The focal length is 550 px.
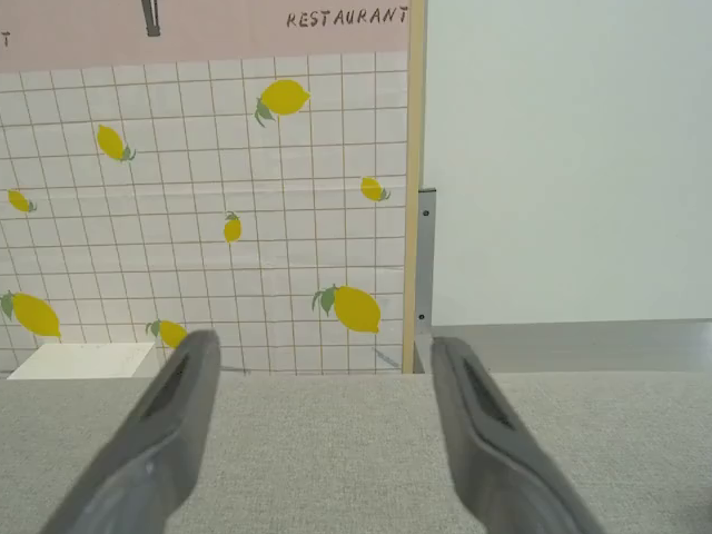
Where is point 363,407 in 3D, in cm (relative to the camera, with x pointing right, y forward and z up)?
(0.6, 41.3, -10.7)

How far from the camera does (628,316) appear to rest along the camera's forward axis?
3.835 ft

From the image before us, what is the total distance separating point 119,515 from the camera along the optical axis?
0.069m

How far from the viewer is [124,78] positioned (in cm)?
82.9

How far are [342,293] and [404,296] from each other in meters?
0.107

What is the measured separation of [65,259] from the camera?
927 mm

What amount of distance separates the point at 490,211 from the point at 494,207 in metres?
0.011

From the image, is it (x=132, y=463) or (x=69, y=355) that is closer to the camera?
(x=132, y=463)

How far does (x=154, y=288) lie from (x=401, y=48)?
56.5 cm

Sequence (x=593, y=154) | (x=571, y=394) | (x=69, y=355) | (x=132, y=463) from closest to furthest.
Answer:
(x=132, y=463) → (x=571, y=394) → (x=69, y=355) → (x=593, y=154)

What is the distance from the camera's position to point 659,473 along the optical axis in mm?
341

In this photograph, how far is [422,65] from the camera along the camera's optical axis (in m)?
0.839

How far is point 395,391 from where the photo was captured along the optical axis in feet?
1.442

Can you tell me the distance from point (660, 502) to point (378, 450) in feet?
0.535

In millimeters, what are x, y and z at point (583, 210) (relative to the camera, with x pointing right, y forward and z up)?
(429, 1088, 105)

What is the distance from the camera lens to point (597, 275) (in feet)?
3.724

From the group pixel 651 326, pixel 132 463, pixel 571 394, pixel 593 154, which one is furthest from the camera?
pixel 651 326

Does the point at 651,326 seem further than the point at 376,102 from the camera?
Yes

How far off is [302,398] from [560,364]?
2.756 ft

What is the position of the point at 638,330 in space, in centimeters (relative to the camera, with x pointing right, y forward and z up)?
(57.8, 117.5, -13.3)

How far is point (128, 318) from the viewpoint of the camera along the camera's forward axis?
969mm

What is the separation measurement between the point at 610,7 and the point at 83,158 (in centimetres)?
90.2

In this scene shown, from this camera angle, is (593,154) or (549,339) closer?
(593,154)
